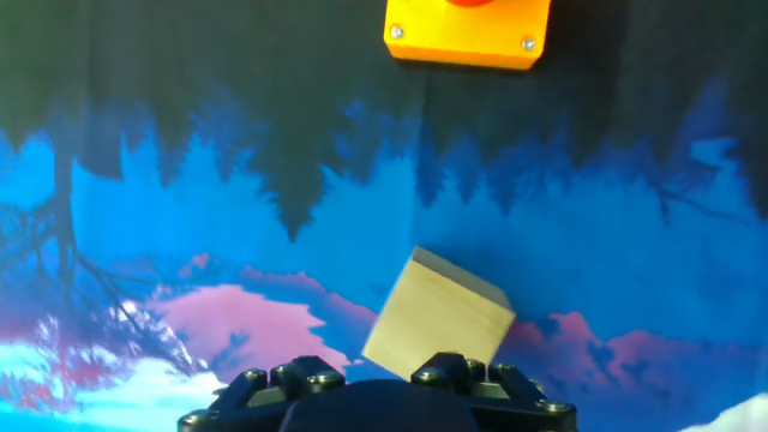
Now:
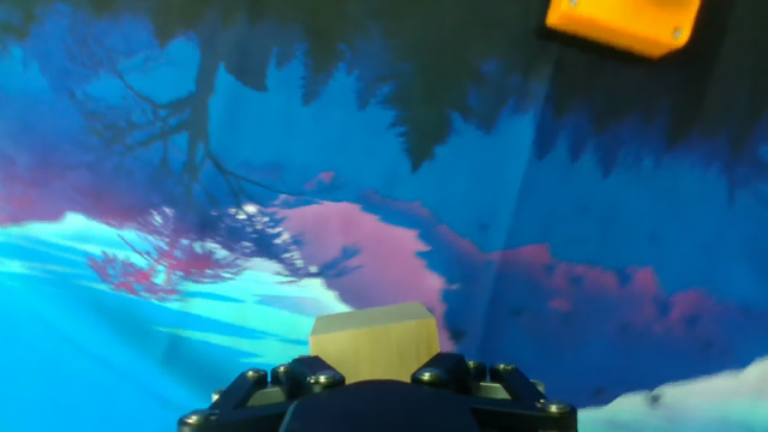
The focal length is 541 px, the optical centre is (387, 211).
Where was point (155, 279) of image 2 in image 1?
[54, 392]
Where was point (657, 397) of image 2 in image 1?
out of view
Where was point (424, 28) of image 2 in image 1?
[274, 81]
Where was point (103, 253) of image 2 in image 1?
[2, 374]
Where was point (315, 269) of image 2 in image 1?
[205, 363]
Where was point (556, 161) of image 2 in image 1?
[447, 202]
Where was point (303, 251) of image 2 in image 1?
[189, 345]
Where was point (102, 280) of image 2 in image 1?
[6, 399]
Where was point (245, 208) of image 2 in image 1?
[125, 307]
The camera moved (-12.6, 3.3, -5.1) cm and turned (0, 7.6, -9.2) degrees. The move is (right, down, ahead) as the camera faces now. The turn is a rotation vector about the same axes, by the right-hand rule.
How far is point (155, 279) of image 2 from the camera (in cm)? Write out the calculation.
Same point in image 1: (54, 392)
Lens distortion: small
With the camera's turn undone = (54, 392) rotated by (0, -7.6, 9.2) degrees = (-83, 343)
Disparity in x = -83 − 155 = -238 px
Pixels from centre = -83 − 387 = -470 px
Depth = (focal length × move right − pixels from centre × move ahead) ÷ disparity = (541 × (-12.6) − (-470) × (-5.1)) ÷ (-238) = (-6816.6 − 2397) ÷ (-238) = -9213.6 ÷ (-238) = 38.7 cm
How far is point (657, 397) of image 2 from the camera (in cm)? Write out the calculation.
Same point in image 1: out of view, so can't triangulate
Depth by eye ≈ 39.5 cm
